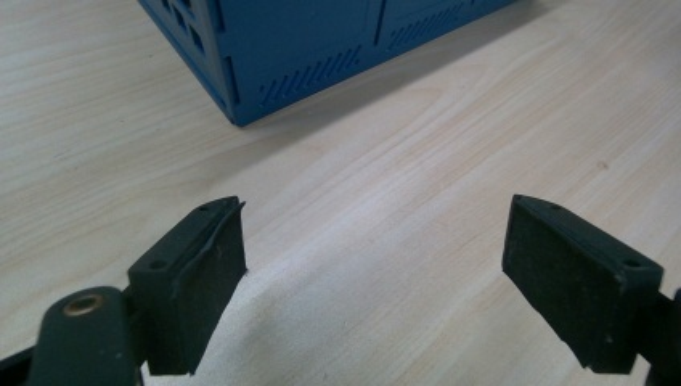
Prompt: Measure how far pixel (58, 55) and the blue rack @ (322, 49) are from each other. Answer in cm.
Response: 14.1 cm

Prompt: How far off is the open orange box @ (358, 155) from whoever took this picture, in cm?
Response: No open orange box in view

